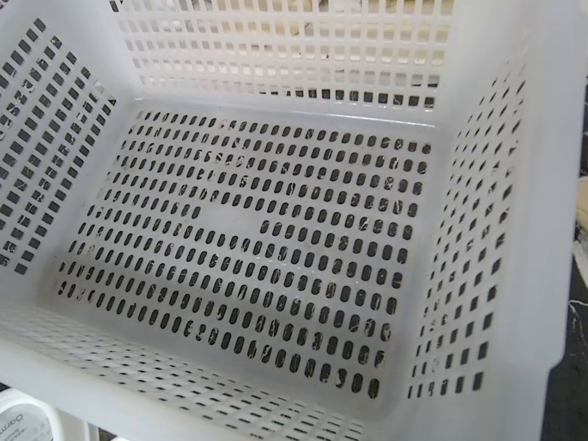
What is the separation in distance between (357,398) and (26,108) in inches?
11.77

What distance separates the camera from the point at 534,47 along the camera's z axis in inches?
7.24

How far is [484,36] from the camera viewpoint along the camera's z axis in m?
0.238

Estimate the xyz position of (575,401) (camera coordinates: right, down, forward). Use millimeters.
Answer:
(146, 89, 201)

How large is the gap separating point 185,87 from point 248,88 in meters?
0.060

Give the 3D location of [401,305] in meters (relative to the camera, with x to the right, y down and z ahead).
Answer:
(0.064, 0.049, 0.234)

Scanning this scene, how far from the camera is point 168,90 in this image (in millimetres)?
350

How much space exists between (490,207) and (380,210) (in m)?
0.099

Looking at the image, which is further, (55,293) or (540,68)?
(55,293)

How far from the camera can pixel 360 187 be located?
279 millimetres

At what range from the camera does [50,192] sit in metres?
0.301

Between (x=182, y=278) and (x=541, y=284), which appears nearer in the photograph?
(x=541, y=284)

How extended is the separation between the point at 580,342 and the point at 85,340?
0.910 feet

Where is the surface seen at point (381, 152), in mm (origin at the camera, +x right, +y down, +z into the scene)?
(61, -44, 289)

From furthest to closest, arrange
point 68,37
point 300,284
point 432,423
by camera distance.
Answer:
1. point 68,37
2. point 300,284
3. point 432,423

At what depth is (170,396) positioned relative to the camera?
0.157 m

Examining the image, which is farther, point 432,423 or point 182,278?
point 182,278

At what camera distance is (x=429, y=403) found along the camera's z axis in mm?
167

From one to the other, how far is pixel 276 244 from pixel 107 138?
0.613 feet

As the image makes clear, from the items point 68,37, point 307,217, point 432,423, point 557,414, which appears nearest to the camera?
point 432,423

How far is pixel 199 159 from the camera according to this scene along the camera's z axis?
32.2cm

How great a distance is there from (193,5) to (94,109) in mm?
121

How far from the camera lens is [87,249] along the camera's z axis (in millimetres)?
297
